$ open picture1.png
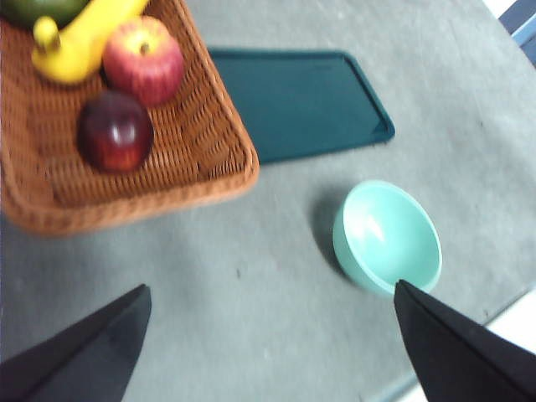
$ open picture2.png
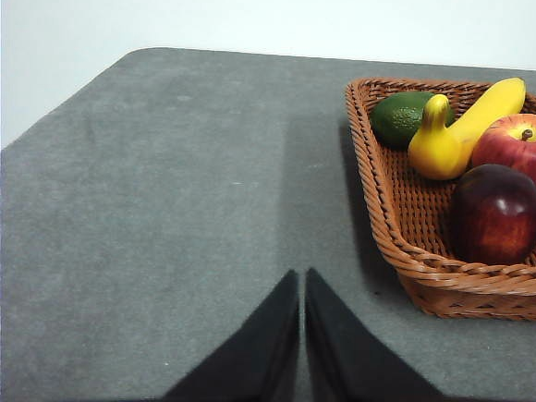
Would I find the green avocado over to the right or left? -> Right.
